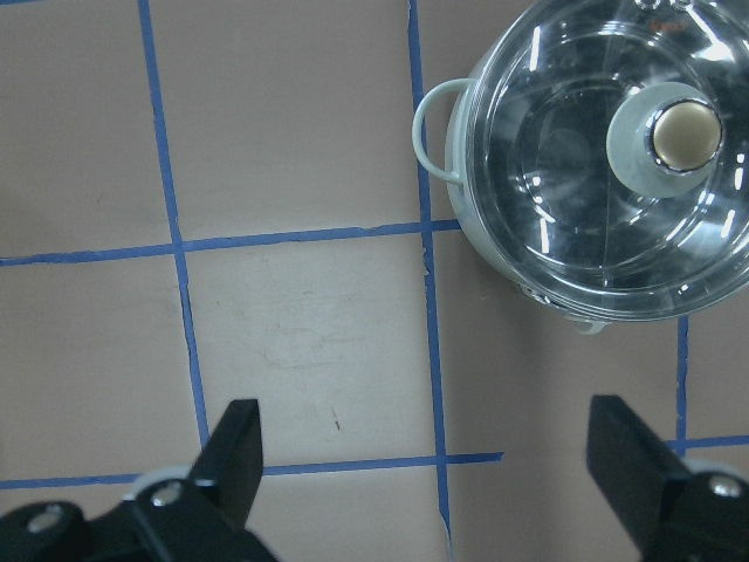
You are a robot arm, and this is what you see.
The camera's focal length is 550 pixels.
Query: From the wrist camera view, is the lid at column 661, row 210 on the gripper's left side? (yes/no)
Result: no
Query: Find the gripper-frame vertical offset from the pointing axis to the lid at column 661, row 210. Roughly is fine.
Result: up: 3 centimetres
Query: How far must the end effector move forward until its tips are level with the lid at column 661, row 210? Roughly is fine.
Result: approx. 31 centimetres
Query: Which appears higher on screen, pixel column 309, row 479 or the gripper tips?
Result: the gripper tips
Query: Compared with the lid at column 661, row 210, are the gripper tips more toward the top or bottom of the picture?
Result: bottom
